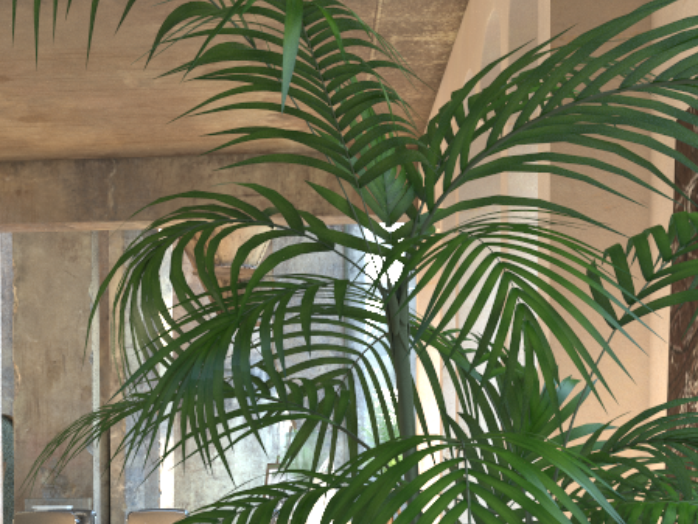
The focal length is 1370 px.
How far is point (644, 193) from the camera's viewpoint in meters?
5.65

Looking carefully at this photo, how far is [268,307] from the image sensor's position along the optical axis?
184 cm

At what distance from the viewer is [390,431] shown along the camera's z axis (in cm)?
243

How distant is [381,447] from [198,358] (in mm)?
316

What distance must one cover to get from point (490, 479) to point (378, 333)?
43.6m

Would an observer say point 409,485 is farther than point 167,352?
No

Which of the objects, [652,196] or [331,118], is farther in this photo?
[652,196]

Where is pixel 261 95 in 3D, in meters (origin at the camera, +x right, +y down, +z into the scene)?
(-0.63, -1.16, 10.11)

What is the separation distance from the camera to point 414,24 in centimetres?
880

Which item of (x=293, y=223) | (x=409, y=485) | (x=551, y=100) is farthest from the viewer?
(x=293, y=223)

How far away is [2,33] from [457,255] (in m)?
7.43

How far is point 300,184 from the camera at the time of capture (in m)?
11.7

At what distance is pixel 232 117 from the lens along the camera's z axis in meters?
10.6

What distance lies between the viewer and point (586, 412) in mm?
5496

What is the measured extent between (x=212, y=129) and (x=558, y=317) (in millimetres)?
9493

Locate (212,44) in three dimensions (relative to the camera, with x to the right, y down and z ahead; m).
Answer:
(-0.87, -1.34, 8.99)

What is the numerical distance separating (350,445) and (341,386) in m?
0.12

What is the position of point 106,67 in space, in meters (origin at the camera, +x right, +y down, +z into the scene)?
(-1.61, -1.27, 9.34)

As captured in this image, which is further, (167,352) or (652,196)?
(652,196)

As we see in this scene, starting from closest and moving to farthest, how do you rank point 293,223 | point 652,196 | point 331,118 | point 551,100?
1. point 331,118
2. point 551,100
3. point 293,223
4. point 652,196

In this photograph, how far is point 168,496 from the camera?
2190 centimetres

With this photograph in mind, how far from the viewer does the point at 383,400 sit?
2.42 meters

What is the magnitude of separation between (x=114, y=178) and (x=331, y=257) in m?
6.76
